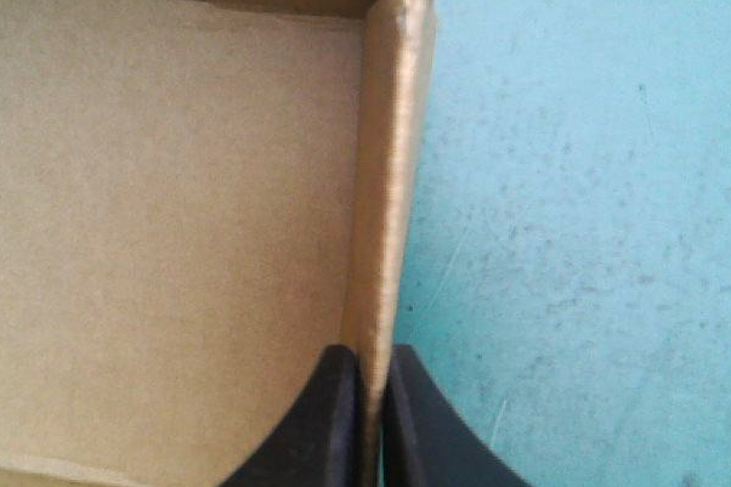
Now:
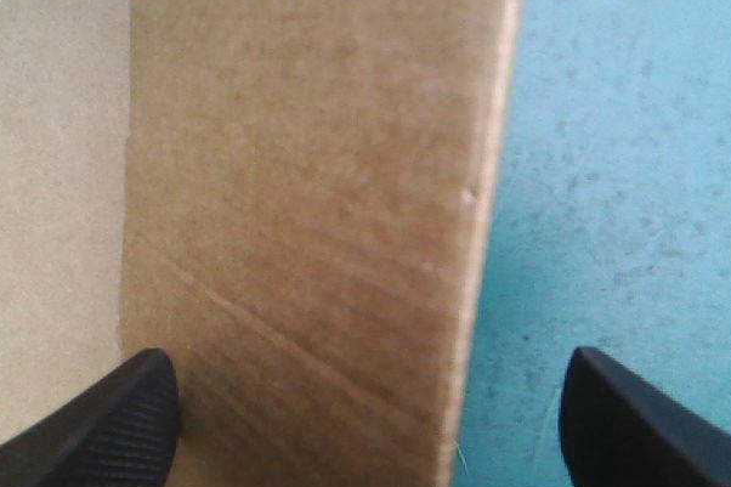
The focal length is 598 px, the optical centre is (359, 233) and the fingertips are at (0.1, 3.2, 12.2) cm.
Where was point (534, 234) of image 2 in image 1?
[485, 272]
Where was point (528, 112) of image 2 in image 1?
[480, 177]
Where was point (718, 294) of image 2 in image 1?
[626, 322]
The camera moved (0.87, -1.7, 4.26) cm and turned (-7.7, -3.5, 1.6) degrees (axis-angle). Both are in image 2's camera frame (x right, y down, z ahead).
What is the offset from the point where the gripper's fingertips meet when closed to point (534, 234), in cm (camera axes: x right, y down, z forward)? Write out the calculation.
In image 1: (485, 272)
Lens distortion: small
With the camera's turn undone = (485, 272) rotated by (7.7, 3.5, -1.6) degrees = (524, 187)
Disparity in y = 187 - 234 = -47 px
Pixels from centre = 187 - 233 = -46 px
Depth = (focal length * move down - pixels from centre * move ahead) / disparity = (598 * (-1.7) - (-46) * 4.26) / (-47) = (-1016.6 - (-195.96)) / (-47) = -820.64 / (-47) = 17.5 cm
Right of the camera = (x - centre x) * depth / focal length = (534 - 359) * 17.5 / 598 = 5.1 cm
Down from the camera = (y - centre y) * depth / focal length = (234 - 233) * 17.5 / 598 = 0.0 cm
From the fingertips = (right, down, depth) - fingertips = (5.1, 0.0, 17.5) - (0.1, 3.2, 12.2) = (5.0, -3.2, 5.3) cm
Would the fingertips close on that exact spot? no
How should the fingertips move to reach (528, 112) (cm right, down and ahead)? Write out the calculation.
In image 1: (480, 177)
Lens distortion: small
With the camera's turn undone = (480, 177) rotated by (7.7, 3.5, -1.6) degrees = (519, 89)
Disparity in y = 89 - 112 = -23 px
Pixels from centre = 89 - 233 = -144 px
Depth = (focal length * move down - pixels from centre * move ahead) / disparity = (598 * (-1.7) - (-144) * 4.26) / (-23) = (-1016.6 - (-613.44)) / (-23) = -403.16 / (-23) = 17.5 cm
Right of the camera = (x - centre x) * depth / focal length = (528 - 359) * 17.5 / 598 = 4.9 cm
Down from the camera = (y - centre y) * depth / focal length = (112 - 233) * 17.5 / 598 = -3.5 cm
From the fingertips = (right, down, depth) - fingertips = (4.9, -3.5, 17.5) - (0.1, 3.2, 12.2) = (4.8, -6.7, 5.3) cm
Would the fingertips close on that exact spot? no
